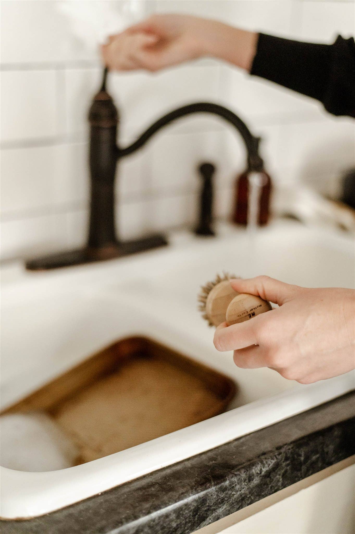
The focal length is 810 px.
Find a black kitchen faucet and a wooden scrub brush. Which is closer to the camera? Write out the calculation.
Black kitchen faucet: at (107, 174), depth ≈ 127.6 cm
Wooden scrub brush: at (228, 303), depth ≈ 92.9 cm
Compare the depths: 92.9 < 127.6
Closer: wooden scrub brush
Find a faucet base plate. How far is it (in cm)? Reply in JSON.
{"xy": [96, 253], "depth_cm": 129.8}
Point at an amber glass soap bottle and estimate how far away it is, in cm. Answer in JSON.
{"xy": [244, 197], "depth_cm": 147.4}
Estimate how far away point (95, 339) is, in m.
1.237
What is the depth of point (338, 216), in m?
1.456
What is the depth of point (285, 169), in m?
1.598
